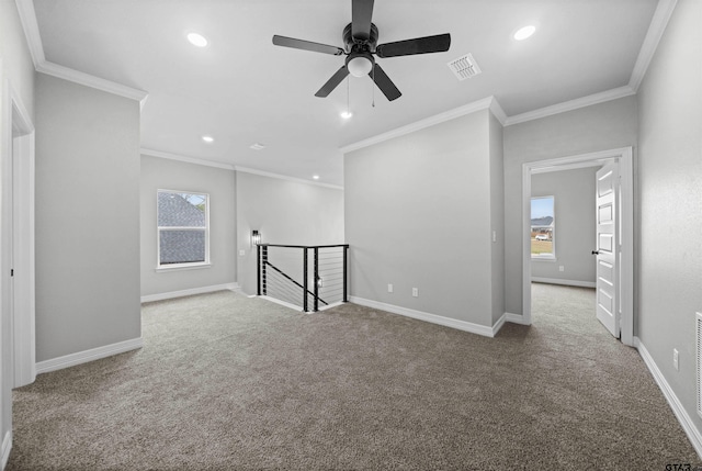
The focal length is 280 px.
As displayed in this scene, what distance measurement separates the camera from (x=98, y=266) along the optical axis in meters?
2.60

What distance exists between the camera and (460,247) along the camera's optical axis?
10.9 ft

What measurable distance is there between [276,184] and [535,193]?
20.2 ft

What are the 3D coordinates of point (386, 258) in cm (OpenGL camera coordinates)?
(53, -34, -411)

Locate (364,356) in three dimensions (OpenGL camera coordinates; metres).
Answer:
(0.13, -1.14, -2.62)

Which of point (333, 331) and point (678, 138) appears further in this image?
point (333, 331)

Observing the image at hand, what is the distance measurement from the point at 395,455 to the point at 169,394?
65.2 inches

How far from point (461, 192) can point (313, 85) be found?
204 centimetres

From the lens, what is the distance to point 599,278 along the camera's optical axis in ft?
11.9

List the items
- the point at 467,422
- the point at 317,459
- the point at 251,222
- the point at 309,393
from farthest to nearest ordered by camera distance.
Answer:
the point at 251,222, the point at 309,393, the point at 467,422, the point at 317,459

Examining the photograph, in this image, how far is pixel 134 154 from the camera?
2.79 metres

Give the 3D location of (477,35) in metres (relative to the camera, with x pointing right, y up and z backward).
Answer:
(0.96, 1.51, -2.10)

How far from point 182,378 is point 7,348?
1.04 metres

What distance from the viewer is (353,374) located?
2.27 metres

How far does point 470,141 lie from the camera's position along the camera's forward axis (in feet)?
10.6

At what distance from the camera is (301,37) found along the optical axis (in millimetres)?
2121

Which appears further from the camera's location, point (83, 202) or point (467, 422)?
point (83, 202)

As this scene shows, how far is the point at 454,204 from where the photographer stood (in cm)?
336

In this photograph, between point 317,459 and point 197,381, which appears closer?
point 317,459

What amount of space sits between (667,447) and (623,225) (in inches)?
85.8

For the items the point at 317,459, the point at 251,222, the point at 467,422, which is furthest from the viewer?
the point at 251,222

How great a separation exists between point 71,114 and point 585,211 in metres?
8.28

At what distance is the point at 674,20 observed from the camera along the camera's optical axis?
1.81m
